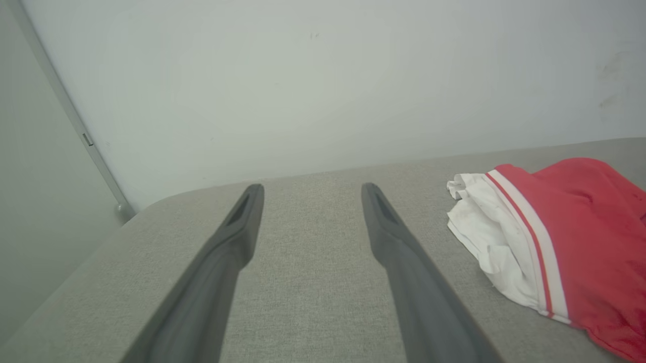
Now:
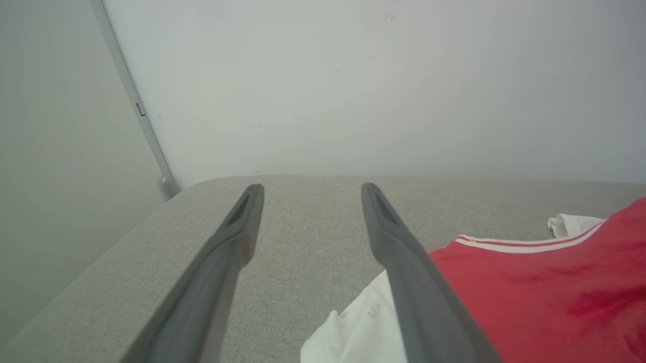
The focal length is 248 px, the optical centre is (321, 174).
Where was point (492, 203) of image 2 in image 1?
[409, 178]
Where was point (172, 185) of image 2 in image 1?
[128, 211]
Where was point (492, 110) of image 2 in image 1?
[411, 106]
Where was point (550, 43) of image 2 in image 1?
[447, 46]
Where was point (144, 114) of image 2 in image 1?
[92, 143]
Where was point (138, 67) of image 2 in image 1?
[81, 98]
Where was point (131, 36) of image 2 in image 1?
[72, 68]
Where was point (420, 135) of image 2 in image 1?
[357, 133]
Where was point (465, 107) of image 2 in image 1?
[389, 105]
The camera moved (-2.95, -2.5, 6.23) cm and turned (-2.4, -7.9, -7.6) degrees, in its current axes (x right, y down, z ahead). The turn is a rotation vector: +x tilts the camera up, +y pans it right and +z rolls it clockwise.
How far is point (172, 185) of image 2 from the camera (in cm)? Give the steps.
In image 1: (128, 211)
Lens distortion: small
Corrected for the turn = (128, 211) rotated by (2.4, 7.9, 7.6) degrees = (176, 176)
Disparity in y = 176 − 185 = -9 px, too small to triangulate
Depth by eye ≈ 78.8 cm
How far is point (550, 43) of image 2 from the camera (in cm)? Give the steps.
In image 1: (447, 46)
Lens distortion: too large to triangulate
Depth by eye ≈ 44.1 cm
